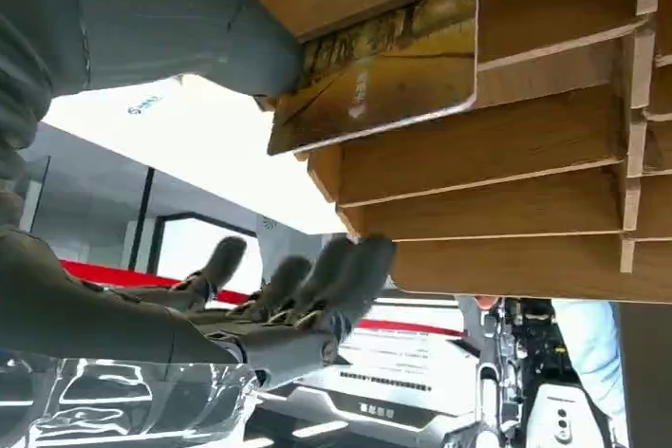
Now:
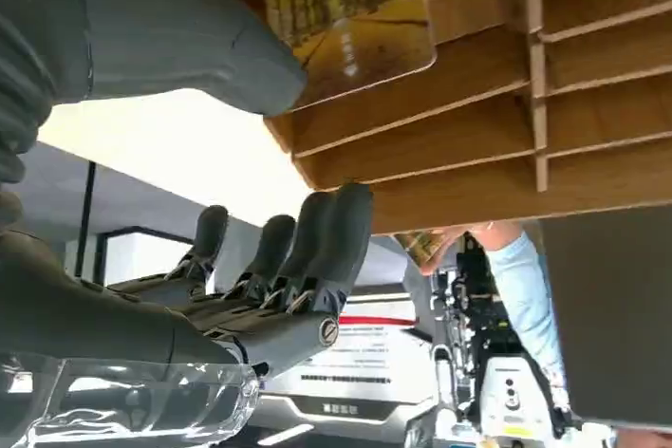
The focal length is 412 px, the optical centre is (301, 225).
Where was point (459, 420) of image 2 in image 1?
[502, 445]
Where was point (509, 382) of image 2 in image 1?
[561, 412]
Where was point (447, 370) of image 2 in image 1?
[493, 391]
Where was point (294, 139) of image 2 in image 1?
[339, 188]
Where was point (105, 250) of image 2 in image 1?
[162, 232]
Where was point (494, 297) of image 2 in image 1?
[552, 319]
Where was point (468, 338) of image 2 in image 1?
[520, 358]
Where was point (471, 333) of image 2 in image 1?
[523, 354]
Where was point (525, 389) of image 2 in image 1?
[579, 423]
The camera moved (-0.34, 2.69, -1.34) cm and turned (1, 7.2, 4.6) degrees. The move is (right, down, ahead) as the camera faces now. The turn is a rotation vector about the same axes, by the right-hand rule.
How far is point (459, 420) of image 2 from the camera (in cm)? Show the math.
Same point in image 1: (502, 445)
Lens distortion: small
Corrected for the turn = (502, 445) rotated by (-1, -7.2, -4.6) degrees = (459, 428)
Shift in y = 428 - 420 = 8 px, too small to triangulate
Estimated depth ≈ 184.7 cm
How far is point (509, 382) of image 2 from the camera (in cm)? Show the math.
Same point in image 1: (561, 412)
Lens distortion: small
Corrected for the turn = (561, 412) rotated by (-1, -7.2, -4.6) degrees = (508, 389)
Shift in y = 389 - 382 = 7 px, too small to triangulate
Estimated depth ≈ 170.6 cm
